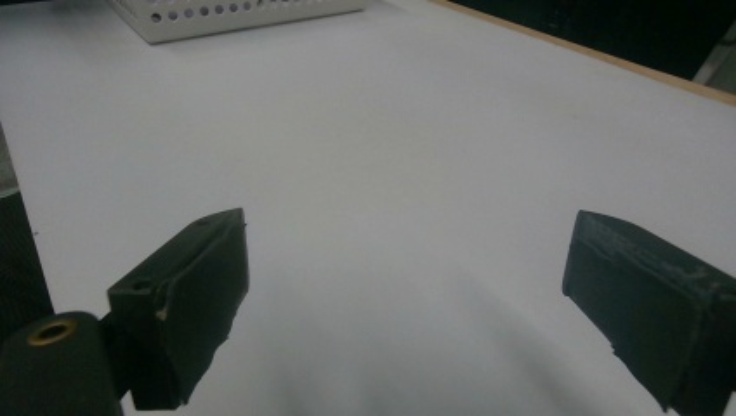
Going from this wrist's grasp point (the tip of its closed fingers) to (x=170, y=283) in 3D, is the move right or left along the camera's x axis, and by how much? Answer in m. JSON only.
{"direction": "left", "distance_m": 0.042}

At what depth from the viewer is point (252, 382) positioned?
141mm

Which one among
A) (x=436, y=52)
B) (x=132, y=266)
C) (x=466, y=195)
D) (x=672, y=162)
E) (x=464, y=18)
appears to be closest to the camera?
(x=132, y=266)

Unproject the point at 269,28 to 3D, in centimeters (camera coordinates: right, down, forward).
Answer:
(-10.5, -19.7, 40.9)

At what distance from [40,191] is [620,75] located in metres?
0.485

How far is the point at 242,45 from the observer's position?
371mm

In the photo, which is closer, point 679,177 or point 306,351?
point 306,351

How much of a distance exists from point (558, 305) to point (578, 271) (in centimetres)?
9.7

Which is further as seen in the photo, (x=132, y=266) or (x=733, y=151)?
(x=733, y=151)

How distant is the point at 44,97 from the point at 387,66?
10.95 inches

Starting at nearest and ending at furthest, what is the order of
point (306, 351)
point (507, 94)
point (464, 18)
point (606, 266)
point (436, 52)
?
point (606, 266) → point (306, 351) → point (507, 94) → point (436, 52) → point (464, 18)

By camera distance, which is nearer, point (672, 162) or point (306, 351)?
point (306, 351)

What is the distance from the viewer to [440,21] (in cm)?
46.5

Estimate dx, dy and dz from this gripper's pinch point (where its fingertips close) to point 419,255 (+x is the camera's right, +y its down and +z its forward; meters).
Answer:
(0.018, 0.016, 0.078)

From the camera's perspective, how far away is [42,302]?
0.165 metres

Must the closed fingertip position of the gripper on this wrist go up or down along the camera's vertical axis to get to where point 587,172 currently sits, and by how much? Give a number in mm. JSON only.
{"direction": "up", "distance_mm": 33}

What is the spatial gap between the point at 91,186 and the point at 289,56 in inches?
8.46

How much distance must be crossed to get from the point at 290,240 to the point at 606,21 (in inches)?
76.01

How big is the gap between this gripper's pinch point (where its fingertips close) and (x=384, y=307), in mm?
66

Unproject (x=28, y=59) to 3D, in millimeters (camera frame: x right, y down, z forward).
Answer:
(-293, -129, 324)

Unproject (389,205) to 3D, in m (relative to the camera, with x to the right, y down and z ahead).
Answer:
(0.013, -0.002, 0.217)

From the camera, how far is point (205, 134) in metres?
0.259

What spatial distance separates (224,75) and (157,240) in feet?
0.622

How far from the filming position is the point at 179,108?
0.924 feet

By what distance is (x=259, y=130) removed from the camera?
0.265 metres

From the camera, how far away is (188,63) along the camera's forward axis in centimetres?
33.6

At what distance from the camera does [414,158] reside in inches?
9.90
